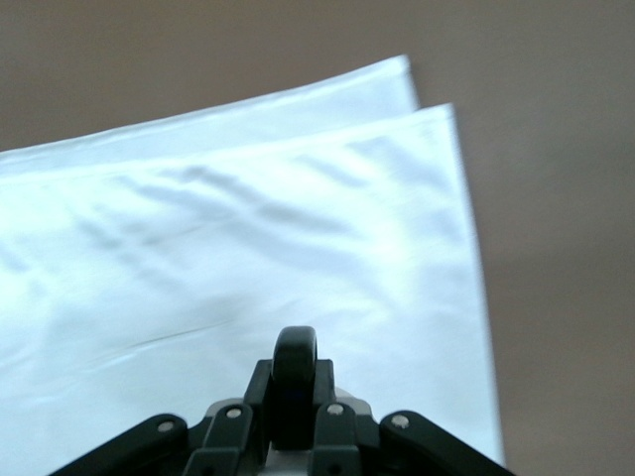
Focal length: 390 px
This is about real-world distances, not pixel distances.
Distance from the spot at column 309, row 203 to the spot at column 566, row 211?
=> 197 mm
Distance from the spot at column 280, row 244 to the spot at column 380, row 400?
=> 150 mm
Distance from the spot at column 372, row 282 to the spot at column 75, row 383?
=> 260 mm
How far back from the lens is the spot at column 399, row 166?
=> Somewhere near 287 mm.
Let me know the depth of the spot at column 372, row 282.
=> I'd estimate 299 mm.
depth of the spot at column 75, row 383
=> It's about 318 mm away.
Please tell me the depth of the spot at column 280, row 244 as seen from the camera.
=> Approximately 298 mm.
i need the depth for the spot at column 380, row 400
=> I'd say 311 mm.
